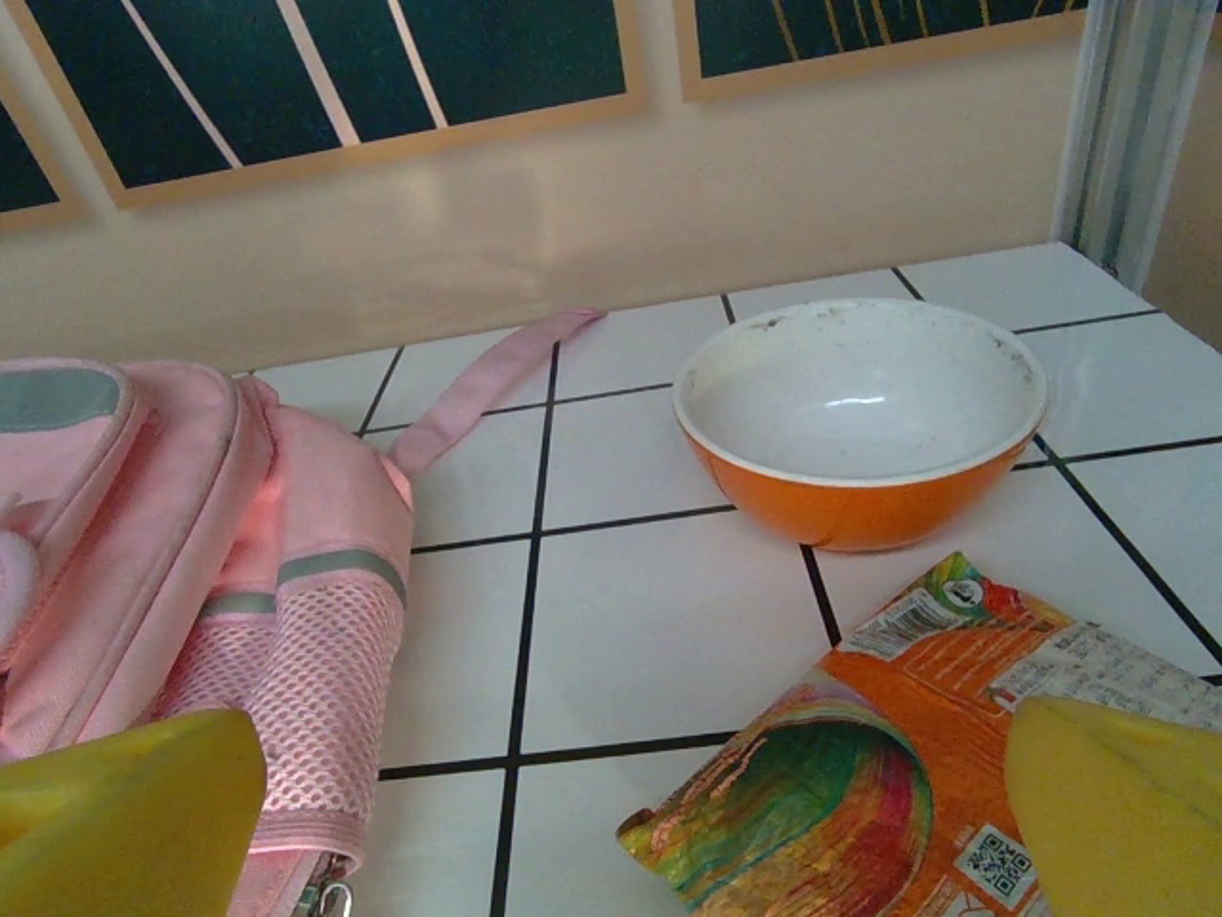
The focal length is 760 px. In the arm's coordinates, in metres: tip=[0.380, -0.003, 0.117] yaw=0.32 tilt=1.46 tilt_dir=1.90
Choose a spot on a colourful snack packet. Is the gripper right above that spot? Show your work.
Colourful snack packet: pixel (841, 765)
Going straight down, the gripper lands: below the picture
Error right in the picture: about 0.037 m
Error up in the picture: about 0.045 m
Picture right, in the arm's axes = (cos(yaw), sin(yaw)) = (cos(0.32), sin(0.32)) = (0.949, 0.315)
Picture up, in the arm's axes = (-sin(yaw), cos(yaw)) = (-0.315, 0.949)
Move = error right * picture right + error up * picture up = 0.037 * (0.949, 0.315) + 0.045 * (-0.315, 0.949) = (0.021, 0.054) m
Target = tip + move = (0.380, -0.003) + (0.021, 0.054) = (0.401, 0.051) m
Distance to move = sqrt(0.021^2 + 0.054^2) = 0.058 m
Lined up (within 0.02 m)? 0.058 >= 0.02, so no
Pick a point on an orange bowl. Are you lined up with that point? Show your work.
Orange bowl: pixel (860, 430)
Going straight down, the gripper lands: below the picture
Error right in the picture: about 0.080 m
Error up in the picture: about 0.188 m
Picture right, in the arm's axes = (cos(yaw), sin(yaw)) = (cos(0.32), sin(0.32)) = (0.949, 0.315)
Picture up, in the arm's axes = (-sin(yaw), cos(yaw)) = (-0.315, 0.949)
Move = error right * picture right + error up * picture up = 0.080 * (0.949, 0.315) + 0.188 * (-0.315, 0.949) = (0.017, 0.204) m
Target = tip + move = (0.380, -0.003) + (0.017, 0.204) = (0.397, 0.201) m
Distance to move = sqrt(0.017^2 + 0.204^2) = 0.205 m
Lined up (within 0.02 m)? 0.205 >= 0.02, so no
